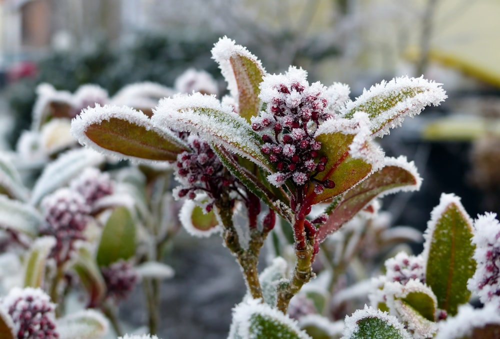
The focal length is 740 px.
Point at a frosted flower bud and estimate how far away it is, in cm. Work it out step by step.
Pixel: (65, 221)
Opposite edges: (62, 263), (67, 188)
Span in the image = √((67 − 62)² + (263 − 188)²) = 75 px
Actual span ≈ 4.9 cm
Depth = focal length × actual span / span in the image = 740 × 4.9 / 75 = 48.3 cm
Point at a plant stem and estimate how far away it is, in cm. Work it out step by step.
Pixel: (237, 249)
Opposite edges: (221, 197), (261, 297)
Span in the image = √((261 − 221)² + (297 − 197)²) = 108 px
Actual span ≈ 5.1 cm
Depth = focal length × actual span / span in the image = 740 × 5.1 / 108 = 34.9 cm
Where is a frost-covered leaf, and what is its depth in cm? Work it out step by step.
Pixel: (449, 253)
Opposite edges: (448, 194), (451, 314)
Span in the image = √((451 − 448)² + (314 − 194)²) = 120 px
Actual span ≈ 6.1 cm
Depth = focal length × actual span / span in the image = 740 × 6.1 / 120 = 37.6 cm
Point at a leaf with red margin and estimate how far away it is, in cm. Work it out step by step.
Pixel: (125, 134)
Opposite edges: (73, 120), (187, 150)
Span in the image = √((187 − 73)² + (150 − 120)²) = 118 px
Actual span ≈ 5.5 cm
Depth = focal length × actual span / span in the image = 740 × 5.5 / 118 = 34.5 cm
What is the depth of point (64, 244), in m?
0.485
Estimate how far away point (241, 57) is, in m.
0.338
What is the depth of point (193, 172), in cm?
34.3
